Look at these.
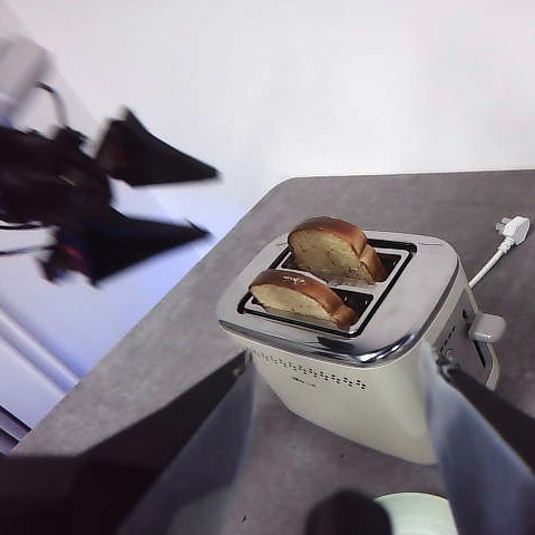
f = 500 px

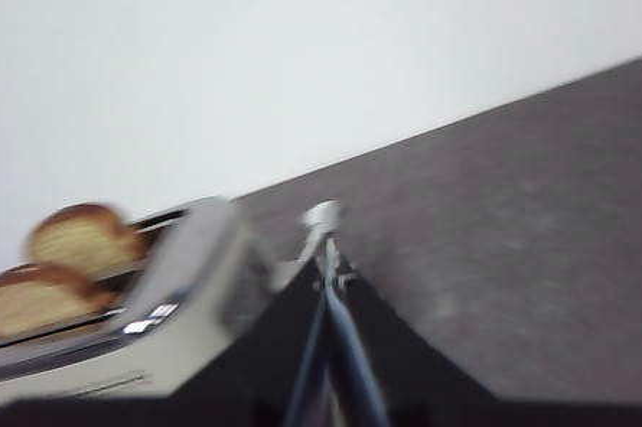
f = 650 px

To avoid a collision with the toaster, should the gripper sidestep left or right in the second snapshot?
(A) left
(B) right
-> B
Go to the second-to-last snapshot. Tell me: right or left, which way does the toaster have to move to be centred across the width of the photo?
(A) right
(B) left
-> B
